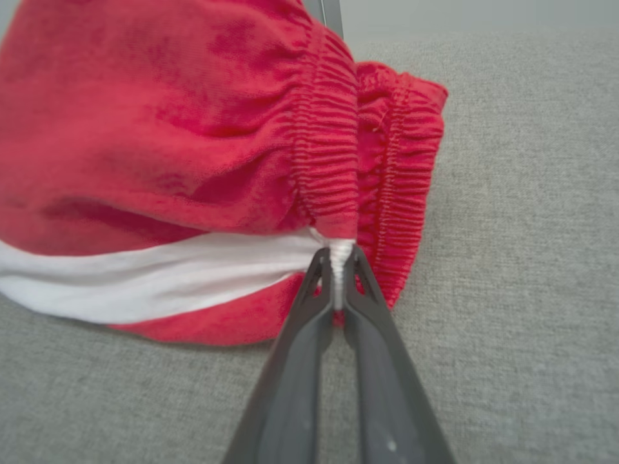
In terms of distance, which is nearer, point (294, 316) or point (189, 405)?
point (294, 316)

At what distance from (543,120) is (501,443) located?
0.15m

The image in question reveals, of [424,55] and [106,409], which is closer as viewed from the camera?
[106,409]

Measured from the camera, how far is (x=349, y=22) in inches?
22.17

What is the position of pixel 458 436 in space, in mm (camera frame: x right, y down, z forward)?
(41, 57, 85)

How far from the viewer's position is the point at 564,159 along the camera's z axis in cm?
13.5

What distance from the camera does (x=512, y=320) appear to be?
9.9 centimetres

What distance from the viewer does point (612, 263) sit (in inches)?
4.05

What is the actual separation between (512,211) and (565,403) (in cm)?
7.0

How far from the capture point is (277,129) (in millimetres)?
92

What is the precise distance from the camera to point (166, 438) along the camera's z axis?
4.03 inches

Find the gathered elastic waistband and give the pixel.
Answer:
[360,160]

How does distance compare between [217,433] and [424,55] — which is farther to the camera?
[424,55]

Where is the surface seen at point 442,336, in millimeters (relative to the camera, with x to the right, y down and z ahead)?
(43, 34, 101)

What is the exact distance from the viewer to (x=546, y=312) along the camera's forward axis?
98mm

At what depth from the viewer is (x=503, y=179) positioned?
13.5cm

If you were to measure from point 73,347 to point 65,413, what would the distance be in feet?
0.08

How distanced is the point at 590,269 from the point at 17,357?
0.23 meters
